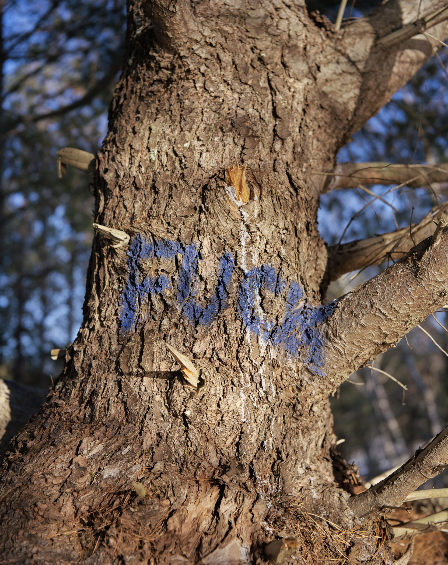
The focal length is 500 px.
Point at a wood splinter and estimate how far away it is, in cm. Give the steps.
Position in the image: (185, 366)
Edges: (165, 342), (198, 384)
Size in the image = √((198 - 165)² + (384 - 342)²) = 53 px
Real size ≈ 10.1 cm
Depth = focal length · real size / size in the image = 500 · 10.1 / 53 = 95.3 cm
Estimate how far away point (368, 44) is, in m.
1.388
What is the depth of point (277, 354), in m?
1.043
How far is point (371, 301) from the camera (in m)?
1.009
